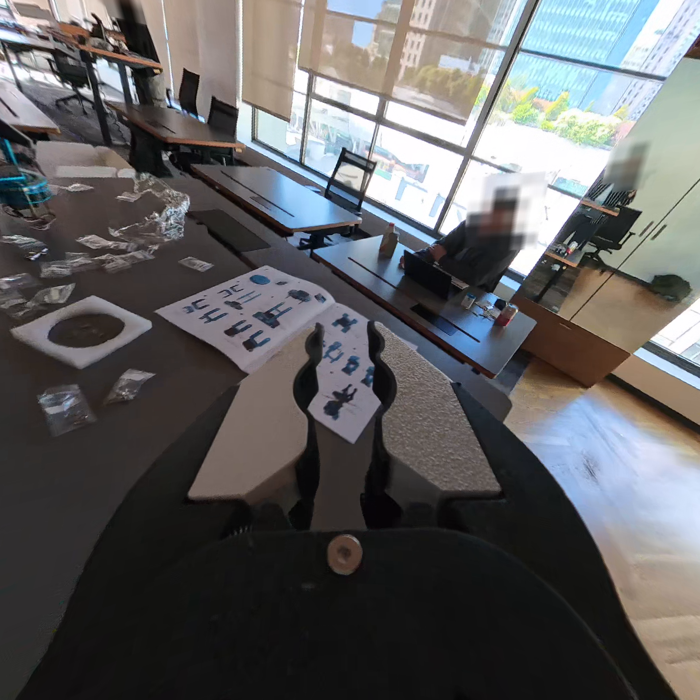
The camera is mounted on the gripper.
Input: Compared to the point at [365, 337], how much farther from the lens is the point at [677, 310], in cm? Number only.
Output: 141
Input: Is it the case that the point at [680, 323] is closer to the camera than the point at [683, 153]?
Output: No
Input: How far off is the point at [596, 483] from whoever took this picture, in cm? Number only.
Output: 181
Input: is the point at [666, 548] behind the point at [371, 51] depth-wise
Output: No
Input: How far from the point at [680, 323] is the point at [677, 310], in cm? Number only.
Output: 73
